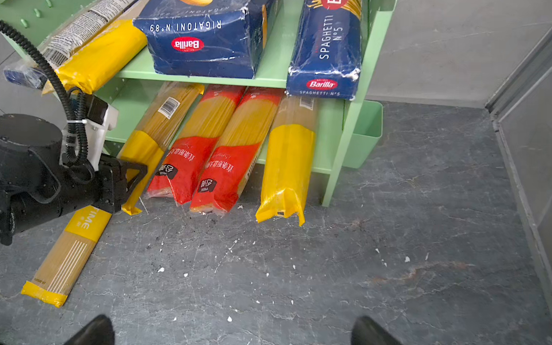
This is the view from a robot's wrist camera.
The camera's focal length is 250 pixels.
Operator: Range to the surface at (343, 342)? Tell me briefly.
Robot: Its depth is about 393 mm.
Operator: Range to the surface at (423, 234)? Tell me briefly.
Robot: Its depth is about 494 mm.
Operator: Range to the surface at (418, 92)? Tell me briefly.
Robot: Its depth is about 694 mm.
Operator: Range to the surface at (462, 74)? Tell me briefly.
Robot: Its depth is about 649 mm.
